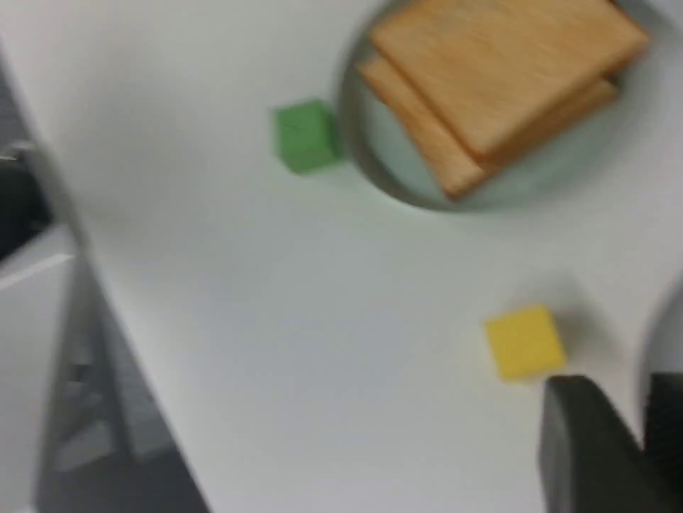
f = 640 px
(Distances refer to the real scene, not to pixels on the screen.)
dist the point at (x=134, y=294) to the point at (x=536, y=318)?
274 millimeters

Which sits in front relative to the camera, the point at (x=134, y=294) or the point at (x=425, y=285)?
the point at (x=425, y=285)

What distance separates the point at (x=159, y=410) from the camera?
427 millimeters

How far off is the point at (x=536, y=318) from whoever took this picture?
337 millimeters

